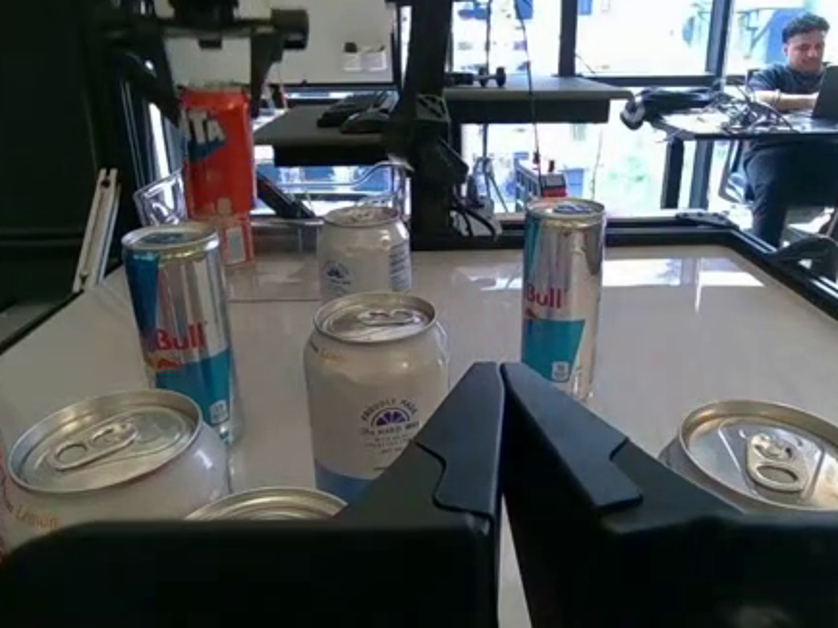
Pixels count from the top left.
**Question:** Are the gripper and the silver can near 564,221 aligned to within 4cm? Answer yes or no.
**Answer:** No.

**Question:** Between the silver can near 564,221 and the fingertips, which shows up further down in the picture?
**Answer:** The fingertips.

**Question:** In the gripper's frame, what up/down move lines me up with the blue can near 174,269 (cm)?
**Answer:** 5.4cm down.

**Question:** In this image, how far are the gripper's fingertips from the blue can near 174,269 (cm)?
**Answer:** Around 27.0cm.

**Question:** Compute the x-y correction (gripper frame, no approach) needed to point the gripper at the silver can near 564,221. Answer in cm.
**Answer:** 6.3cm right and 4.6cm down.

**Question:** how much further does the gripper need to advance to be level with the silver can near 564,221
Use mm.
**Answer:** Around 281mm.

